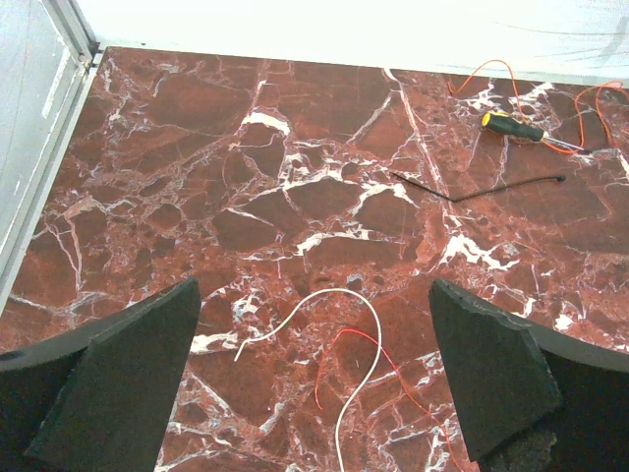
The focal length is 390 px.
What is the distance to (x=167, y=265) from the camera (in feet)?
1.32

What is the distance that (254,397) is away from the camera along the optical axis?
35.4cm

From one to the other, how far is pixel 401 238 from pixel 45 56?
51.8 cm

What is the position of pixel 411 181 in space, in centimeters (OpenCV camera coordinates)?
(11.9, -6.9, 47.8)

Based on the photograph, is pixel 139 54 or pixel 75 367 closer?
pixel 75 367

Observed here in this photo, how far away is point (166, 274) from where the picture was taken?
15.70 inches

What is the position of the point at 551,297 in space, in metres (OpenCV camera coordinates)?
(0.262, 0.067, 0.423)

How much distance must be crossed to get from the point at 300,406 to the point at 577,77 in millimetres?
634

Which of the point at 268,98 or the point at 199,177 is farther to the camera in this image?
the point at 268,98

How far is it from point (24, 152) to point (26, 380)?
0.53 meters

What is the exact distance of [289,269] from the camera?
1.354 feet

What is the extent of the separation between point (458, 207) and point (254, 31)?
0.38 meters

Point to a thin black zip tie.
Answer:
(455, 200)

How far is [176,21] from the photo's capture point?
53.8cm

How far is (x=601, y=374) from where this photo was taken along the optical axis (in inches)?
2.37

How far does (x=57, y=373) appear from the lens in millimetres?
68

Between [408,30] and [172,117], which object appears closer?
[172,117]

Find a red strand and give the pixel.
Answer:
(361,332)

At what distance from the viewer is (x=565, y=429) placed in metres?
0.07
